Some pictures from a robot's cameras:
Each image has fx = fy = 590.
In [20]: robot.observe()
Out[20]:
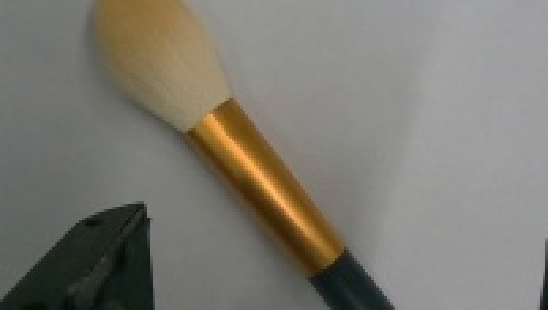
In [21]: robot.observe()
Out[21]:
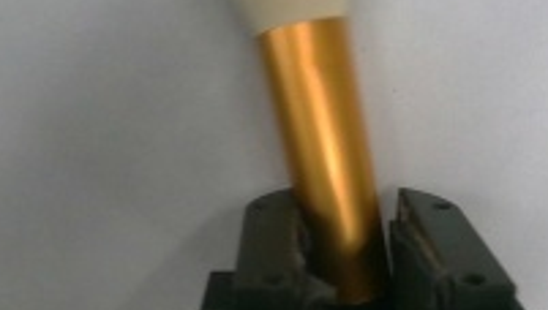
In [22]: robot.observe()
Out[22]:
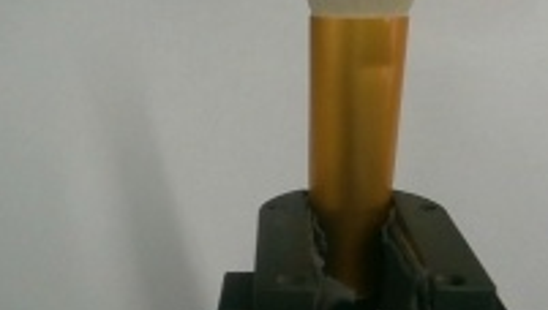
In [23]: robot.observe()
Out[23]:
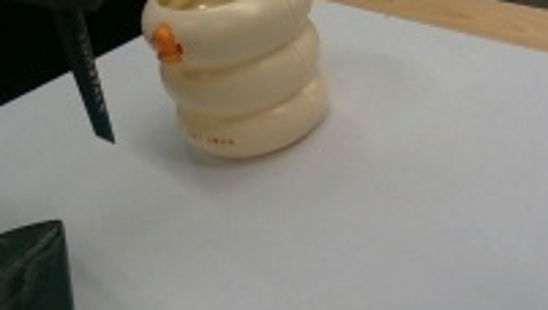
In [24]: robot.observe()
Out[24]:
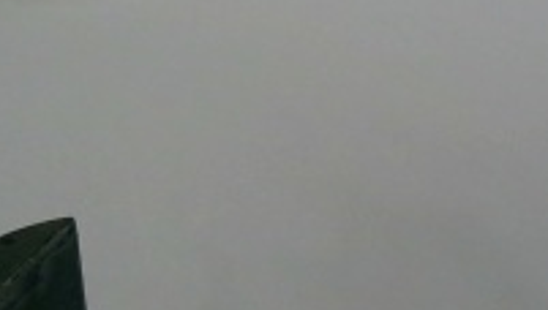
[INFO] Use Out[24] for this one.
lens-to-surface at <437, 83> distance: 273 mm
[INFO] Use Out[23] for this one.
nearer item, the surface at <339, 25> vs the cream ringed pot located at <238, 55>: the cream ringed pot located at <238, 55>
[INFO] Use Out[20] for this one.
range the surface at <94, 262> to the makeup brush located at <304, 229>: 70 mm
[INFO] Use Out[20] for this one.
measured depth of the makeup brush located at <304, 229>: 141 mm
